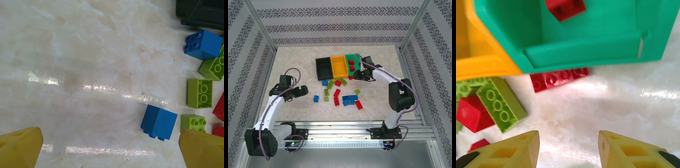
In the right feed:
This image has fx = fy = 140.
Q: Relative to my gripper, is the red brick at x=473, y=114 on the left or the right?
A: left
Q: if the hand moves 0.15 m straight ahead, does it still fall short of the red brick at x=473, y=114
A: no
